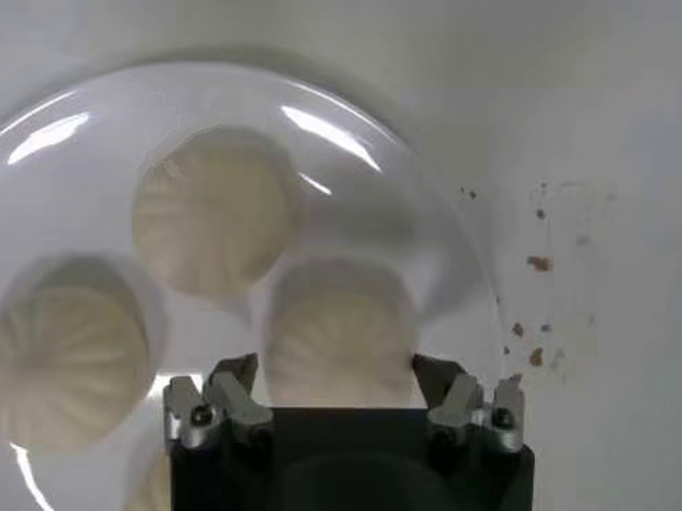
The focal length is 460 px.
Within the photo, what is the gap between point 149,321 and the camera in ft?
0.787

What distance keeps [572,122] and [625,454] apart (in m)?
0.205

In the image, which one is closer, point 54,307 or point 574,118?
point 54,307

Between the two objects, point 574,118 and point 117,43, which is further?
point 574,118

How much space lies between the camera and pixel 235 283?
234 millimetres

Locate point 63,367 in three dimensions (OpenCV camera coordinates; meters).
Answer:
(-0.130, 0.052, 0.203)

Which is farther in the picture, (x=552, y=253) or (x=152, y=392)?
(x=552, y=253)

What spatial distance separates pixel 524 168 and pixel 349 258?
0.121 meters

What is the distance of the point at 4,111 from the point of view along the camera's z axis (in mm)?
235

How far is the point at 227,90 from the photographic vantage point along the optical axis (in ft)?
0.759

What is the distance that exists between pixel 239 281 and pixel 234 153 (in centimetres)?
6.7

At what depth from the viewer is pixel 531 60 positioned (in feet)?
0.920

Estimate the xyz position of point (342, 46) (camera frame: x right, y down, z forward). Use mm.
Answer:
(0, -120, 262)

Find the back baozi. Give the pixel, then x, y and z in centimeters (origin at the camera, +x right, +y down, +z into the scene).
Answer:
[335,347], at (-0.3, 4.8, 23.8)

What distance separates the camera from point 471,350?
0.250 m

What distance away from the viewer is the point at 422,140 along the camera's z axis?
0.269m

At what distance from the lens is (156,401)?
0.239 m

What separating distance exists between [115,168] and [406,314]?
0.174 metres
